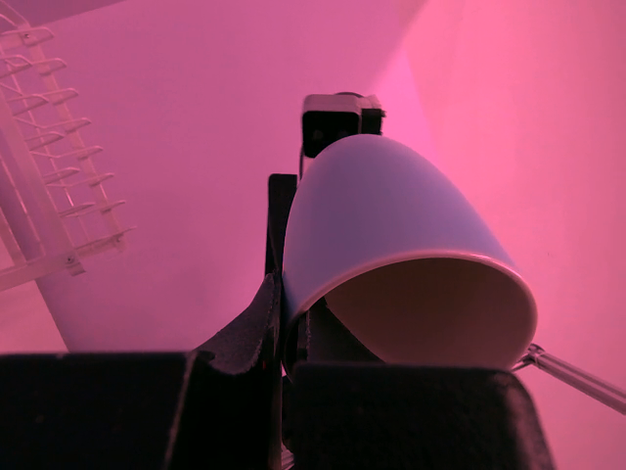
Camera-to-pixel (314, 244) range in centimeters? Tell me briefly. The depth of pixel (314, 244) is 12.3 centimetres.
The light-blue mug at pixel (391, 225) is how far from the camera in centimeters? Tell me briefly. From the viewpoint of this photo, the light-blue mug at pixel (391, 225) is 11.3 centimetres away.
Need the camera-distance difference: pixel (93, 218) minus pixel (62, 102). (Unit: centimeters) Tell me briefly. With pixel (62, 102) set to zero depth, pixel (93, 218) sits at 26.0 centimetres.
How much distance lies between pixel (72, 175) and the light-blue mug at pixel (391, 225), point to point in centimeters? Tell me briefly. As the crow flies, pixel (72, 175) to the light-blue mug at pixel (391, 225) is 80.3 centimetres.
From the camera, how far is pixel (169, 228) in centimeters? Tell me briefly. From the lens, pixel (169, 228) is about 78.6 centimetres away.
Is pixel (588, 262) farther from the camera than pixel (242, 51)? yes
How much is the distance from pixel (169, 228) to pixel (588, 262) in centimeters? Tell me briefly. distance from pixel (169, 228) to pixel (588, 262) is roughly 110.6 centimetres
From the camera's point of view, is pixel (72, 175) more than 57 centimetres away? yes
